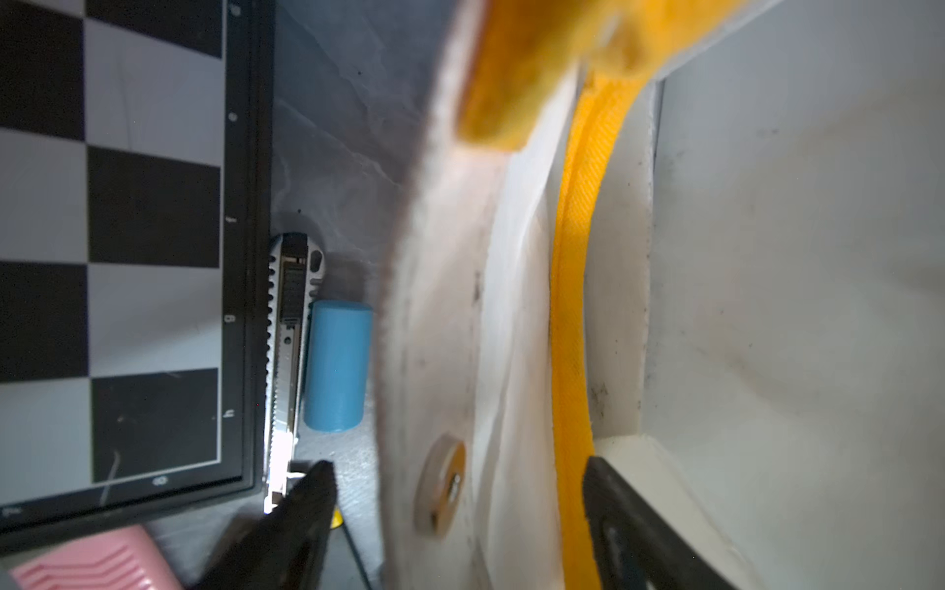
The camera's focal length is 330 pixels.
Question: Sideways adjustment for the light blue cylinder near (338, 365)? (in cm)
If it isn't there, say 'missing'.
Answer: 6.1 cm left

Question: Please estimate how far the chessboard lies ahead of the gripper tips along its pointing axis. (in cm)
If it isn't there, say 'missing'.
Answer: 4.2 cm

